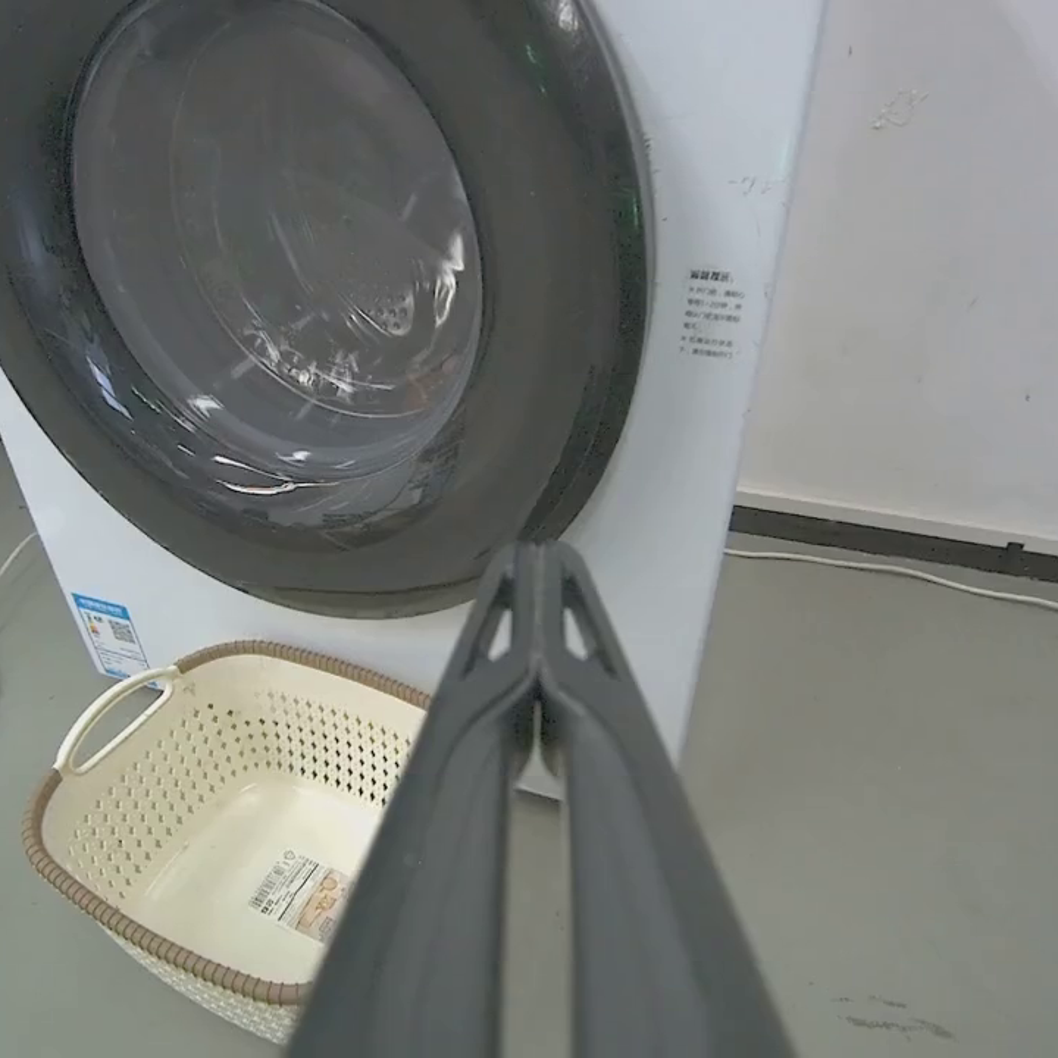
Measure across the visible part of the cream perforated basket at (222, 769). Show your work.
Real span ≈ 26.2 cm
Edge pixels: (141, 963), (276, 645)
Span in the image = sqrt((276 - 141)^2 + (963 - 645)^2) = 345 px
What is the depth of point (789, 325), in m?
0.892
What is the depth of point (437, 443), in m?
0.474
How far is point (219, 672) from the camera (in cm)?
63.0
